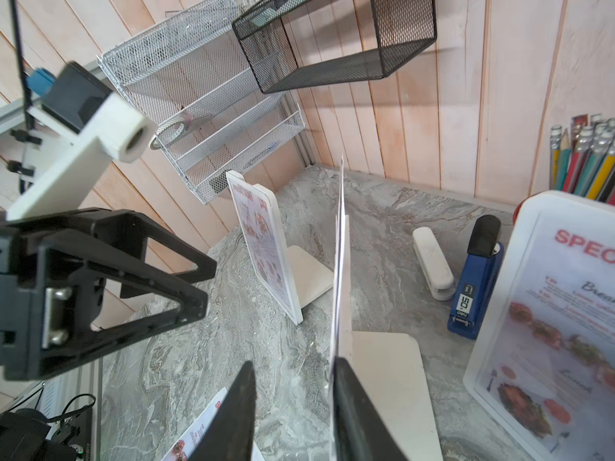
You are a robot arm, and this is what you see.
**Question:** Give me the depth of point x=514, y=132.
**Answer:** 39.5 cm.

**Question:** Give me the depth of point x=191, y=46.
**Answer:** 50.8 cm.

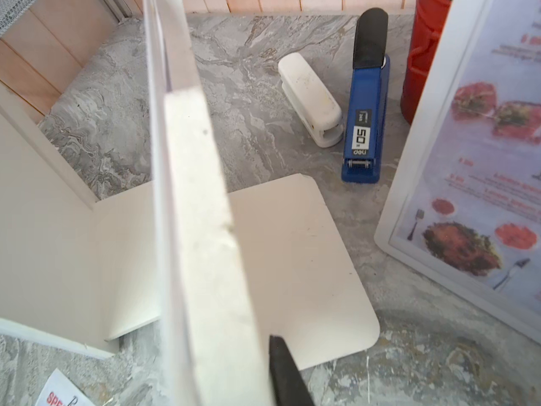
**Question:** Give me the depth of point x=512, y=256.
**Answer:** 17.0 cm.

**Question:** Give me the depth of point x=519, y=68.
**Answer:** 11.8 cm.

